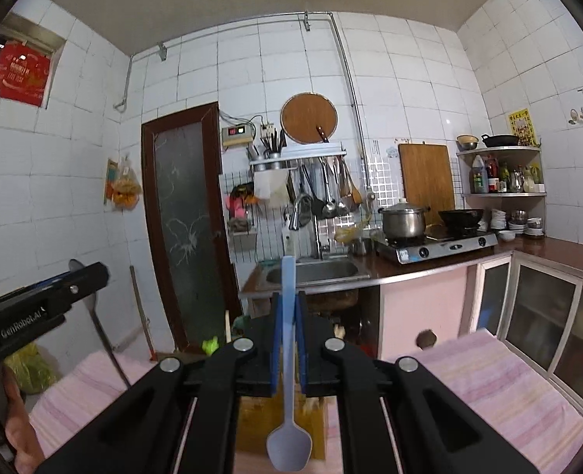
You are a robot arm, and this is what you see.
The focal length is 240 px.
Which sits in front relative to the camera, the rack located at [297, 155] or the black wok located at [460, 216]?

the black wok

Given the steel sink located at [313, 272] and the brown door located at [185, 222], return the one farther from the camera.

the brown door

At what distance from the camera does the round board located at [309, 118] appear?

roughly 4.7 ft

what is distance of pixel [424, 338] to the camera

roughly 3.5 ft

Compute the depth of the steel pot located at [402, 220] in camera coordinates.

roughly 3.7 ft

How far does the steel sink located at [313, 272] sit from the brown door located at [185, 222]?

roughly 3.2 ft

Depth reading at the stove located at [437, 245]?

roughly 3.4 ft

